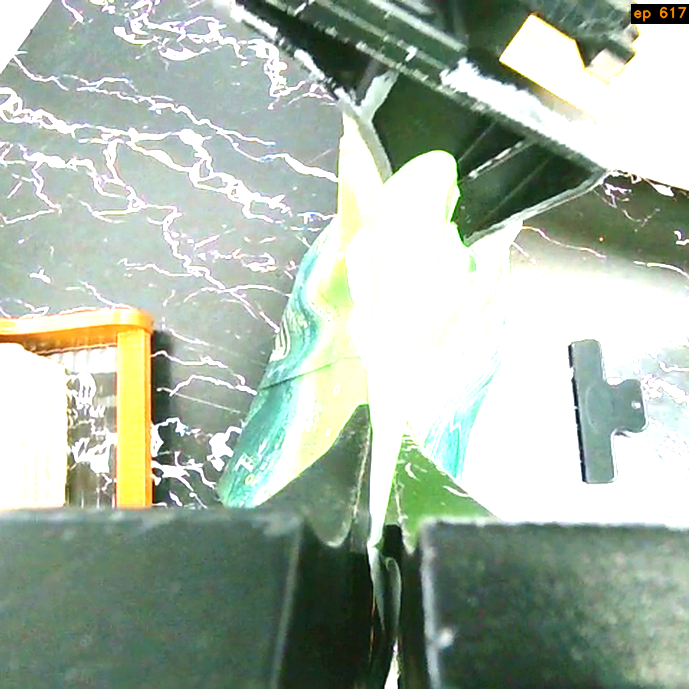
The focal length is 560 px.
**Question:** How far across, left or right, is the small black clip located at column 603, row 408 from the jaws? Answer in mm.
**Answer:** Probably 151 mm to the right.

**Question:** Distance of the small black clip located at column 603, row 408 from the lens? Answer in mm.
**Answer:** 386 mm or so.

